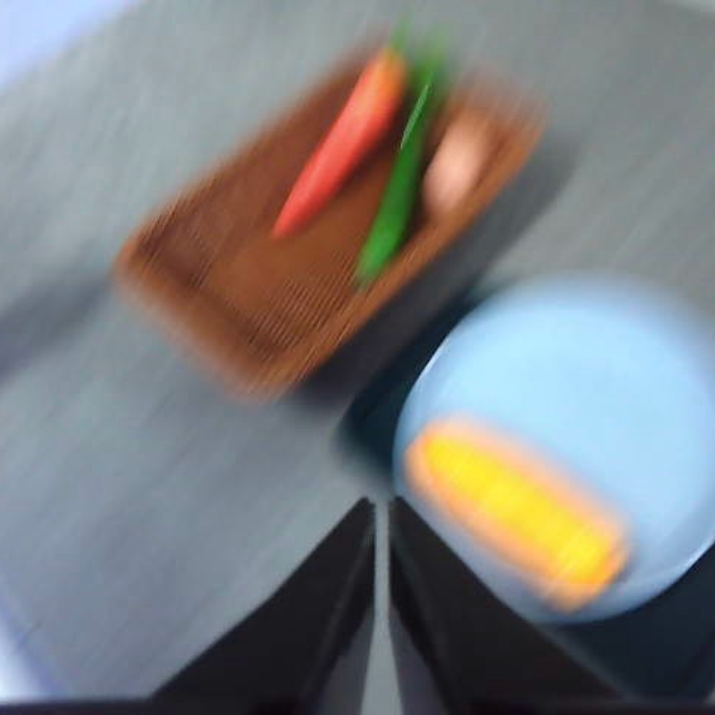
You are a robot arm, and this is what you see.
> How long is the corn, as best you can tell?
About 141 millimeters
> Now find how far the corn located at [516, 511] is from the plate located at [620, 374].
About 143 millimeters
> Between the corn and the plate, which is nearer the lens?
The corn
